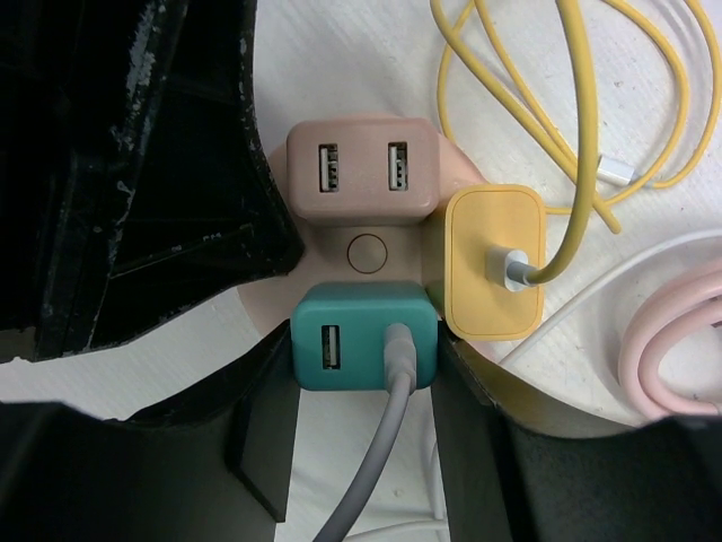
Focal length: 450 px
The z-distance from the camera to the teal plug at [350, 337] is 12.3 cm.
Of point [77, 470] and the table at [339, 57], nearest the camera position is point [77, 470].
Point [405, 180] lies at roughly 11.8 cm from the camera.
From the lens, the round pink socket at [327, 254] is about 16.8 cm away.
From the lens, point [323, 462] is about 20.3 cm away.
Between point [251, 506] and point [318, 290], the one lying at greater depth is point [318, 290].
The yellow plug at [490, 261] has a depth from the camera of 12.2 cm.
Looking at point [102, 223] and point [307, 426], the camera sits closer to point [102, 223].
